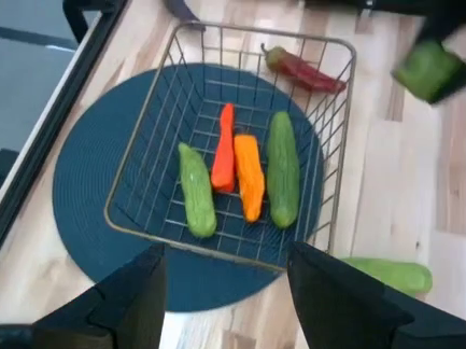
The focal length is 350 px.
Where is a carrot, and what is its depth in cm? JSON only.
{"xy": [249, 176], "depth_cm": 45.3}
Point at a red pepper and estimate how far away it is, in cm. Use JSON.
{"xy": [223, 147], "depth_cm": 47.1}
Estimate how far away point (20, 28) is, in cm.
184.0
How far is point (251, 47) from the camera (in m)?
0.577
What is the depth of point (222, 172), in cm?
45.7
